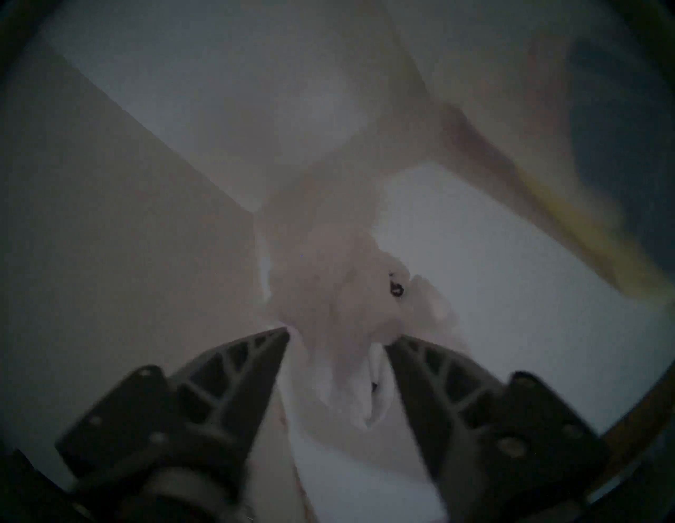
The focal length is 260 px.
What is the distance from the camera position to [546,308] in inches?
7.77

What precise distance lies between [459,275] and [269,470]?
0.872 ft

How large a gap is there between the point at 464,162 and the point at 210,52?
0.376 meters

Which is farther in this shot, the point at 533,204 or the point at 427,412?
the point at 533,204

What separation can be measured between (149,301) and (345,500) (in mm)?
261

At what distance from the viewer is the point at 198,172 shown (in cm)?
41.8

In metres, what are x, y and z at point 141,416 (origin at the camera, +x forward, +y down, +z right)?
(0.053, 0.039, -0.048)

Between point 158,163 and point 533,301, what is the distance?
48.1 cm

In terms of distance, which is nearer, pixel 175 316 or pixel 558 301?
pixel 558 301

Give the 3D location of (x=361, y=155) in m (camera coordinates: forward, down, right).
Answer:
(0.423, -0.176, 0.043)

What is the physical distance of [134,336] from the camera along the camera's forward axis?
0.191m

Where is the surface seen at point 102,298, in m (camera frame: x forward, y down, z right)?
(0.180, 0.031, -0.190)

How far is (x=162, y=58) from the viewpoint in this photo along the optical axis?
0.938ft

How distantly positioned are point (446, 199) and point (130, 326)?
348 millimetres

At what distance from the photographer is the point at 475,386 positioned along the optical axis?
0.235 feet

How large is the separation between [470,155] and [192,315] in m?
0.383

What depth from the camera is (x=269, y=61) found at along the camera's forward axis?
34.0 centimetres

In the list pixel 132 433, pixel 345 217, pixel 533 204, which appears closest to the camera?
pixel 132 433

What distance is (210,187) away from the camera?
0.429 metres

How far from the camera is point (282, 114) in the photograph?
0.401 m

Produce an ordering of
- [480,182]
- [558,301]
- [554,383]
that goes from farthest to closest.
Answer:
[480,182]
[558,301]
[554,383]

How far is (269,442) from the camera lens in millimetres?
239

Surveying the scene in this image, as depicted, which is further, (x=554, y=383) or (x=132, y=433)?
(x=554, y=383)
